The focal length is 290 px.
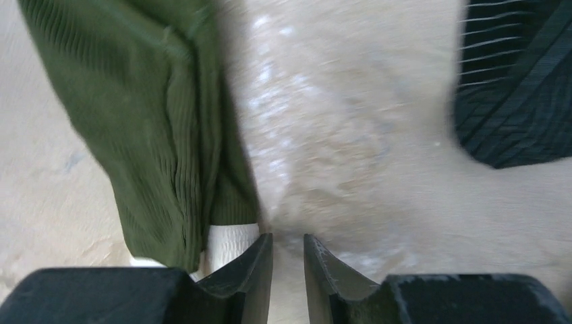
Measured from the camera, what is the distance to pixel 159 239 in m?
0.16

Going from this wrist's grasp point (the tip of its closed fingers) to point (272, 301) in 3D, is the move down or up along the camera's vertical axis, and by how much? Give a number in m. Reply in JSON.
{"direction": "down", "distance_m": 0.043}

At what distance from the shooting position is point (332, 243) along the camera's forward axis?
150 millimetres

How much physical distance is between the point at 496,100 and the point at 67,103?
188 millimetres

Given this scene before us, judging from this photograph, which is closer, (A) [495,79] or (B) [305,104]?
(A) [495,79]

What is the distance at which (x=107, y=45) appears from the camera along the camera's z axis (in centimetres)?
13.2

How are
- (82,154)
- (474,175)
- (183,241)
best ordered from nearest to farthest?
(474,175) → (183,241) → (82,154)

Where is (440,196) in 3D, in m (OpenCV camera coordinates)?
(0.068, 0.014, 0.132)

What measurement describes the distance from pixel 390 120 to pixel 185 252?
120mm

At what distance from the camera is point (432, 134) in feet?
0.41

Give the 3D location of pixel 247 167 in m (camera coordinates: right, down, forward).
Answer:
(-0.022, 0.001, 0.149)

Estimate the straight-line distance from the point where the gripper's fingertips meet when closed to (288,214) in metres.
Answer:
0.01

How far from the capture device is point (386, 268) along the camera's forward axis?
14.7 cm

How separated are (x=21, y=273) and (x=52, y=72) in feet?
0.55

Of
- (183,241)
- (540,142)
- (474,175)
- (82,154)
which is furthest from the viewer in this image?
(82,154)

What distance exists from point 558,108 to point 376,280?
10.6 centimetres

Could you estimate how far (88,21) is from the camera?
13.2 centimetres

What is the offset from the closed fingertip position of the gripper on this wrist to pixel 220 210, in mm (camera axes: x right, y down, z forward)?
(-34, -13, 5)

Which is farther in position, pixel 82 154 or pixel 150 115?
pixel 82 154

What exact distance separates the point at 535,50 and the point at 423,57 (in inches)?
1.44

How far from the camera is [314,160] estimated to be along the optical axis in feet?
0.46

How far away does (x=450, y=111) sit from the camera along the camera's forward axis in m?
0.12

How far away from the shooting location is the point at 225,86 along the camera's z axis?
0.460 ft

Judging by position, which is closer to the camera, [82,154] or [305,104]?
[305,104]

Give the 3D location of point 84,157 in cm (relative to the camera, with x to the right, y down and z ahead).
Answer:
(-12.2, -0.5, 17.1)

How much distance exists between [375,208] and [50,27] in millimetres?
171

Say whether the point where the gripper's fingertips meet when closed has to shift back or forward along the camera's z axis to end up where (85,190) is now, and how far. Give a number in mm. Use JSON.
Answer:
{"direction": "forward", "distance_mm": 32}
